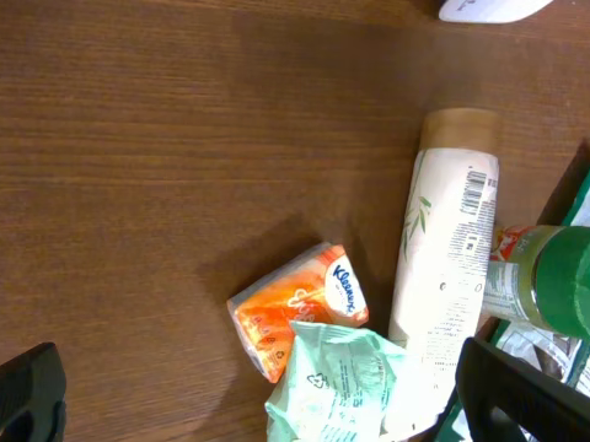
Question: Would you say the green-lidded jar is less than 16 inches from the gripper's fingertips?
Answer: Yep

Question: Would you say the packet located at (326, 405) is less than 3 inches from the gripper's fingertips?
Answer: Nope

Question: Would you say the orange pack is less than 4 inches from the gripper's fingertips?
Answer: Nope

